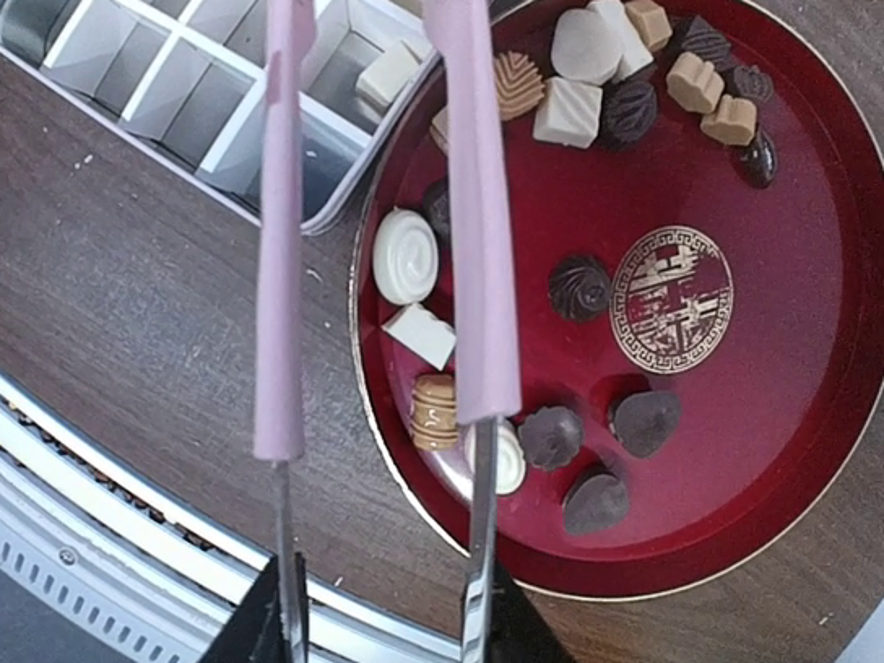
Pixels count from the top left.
### If the white cube at x=567, y=114 switched sides relative to the gripper, would it end up on the camera's right?
no

### If the white cube at x=567, y=114 were moved farther out on its current side of the gripper, which way would it go in the image, left or right?
right

